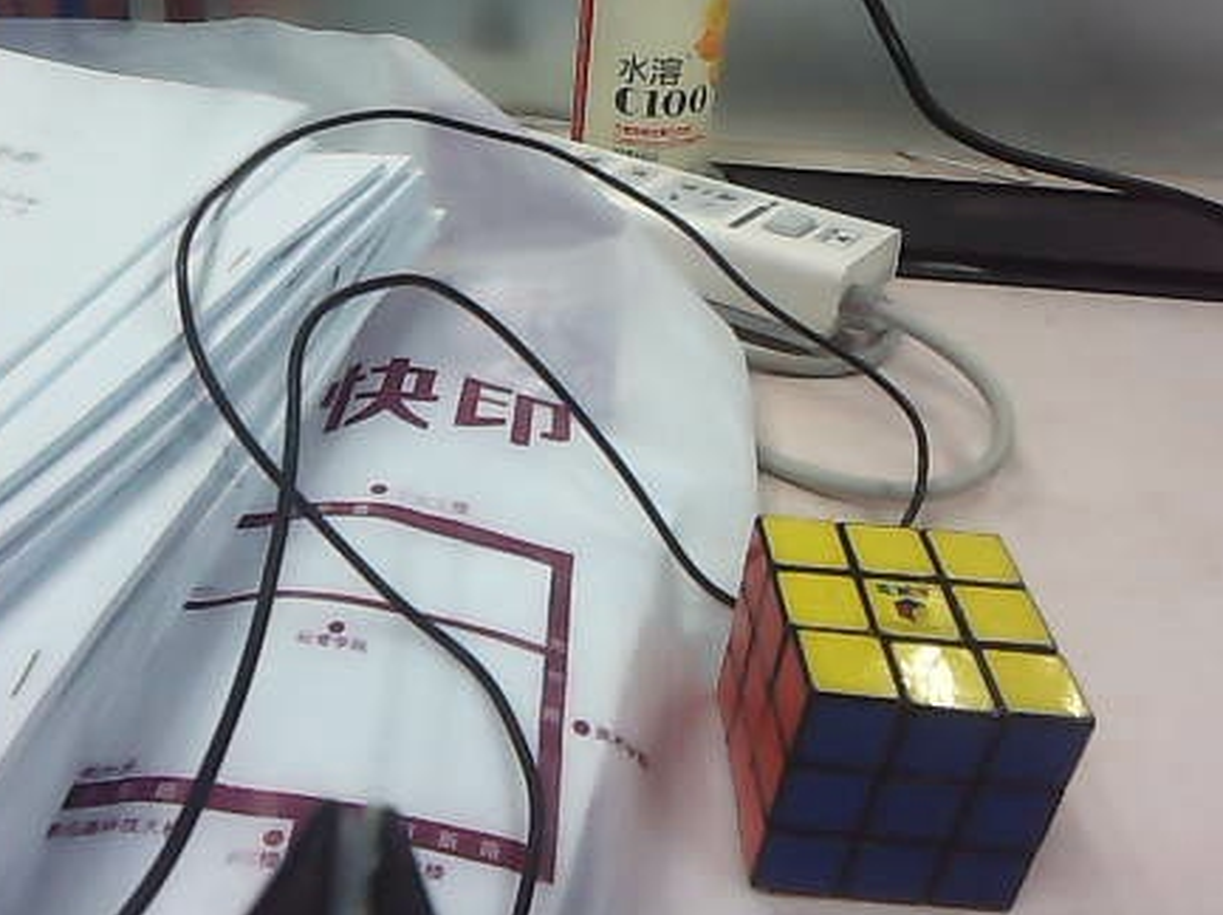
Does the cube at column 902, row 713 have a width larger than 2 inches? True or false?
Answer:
true
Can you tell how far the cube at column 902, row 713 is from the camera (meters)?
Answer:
0.249
